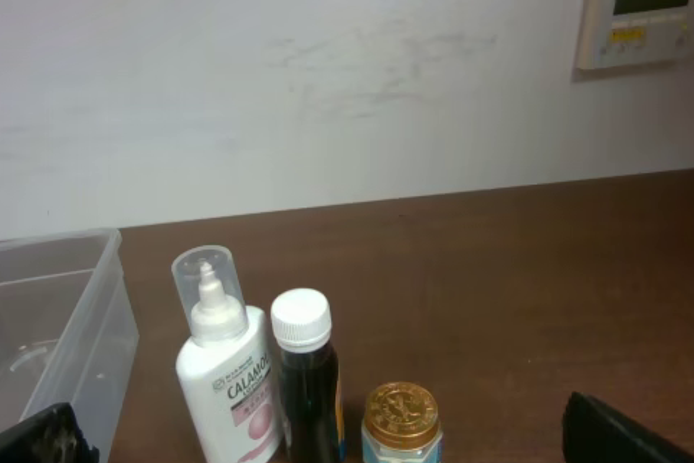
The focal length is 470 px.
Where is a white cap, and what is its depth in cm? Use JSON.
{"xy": [301, 318], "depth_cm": 22.8}
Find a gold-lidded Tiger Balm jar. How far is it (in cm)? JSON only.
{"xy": [400, 427], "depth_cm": 23.8}
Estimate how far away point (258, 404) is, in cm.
25.8
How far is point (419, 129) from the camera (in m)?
0.583
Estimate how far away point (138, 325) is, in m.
0.430
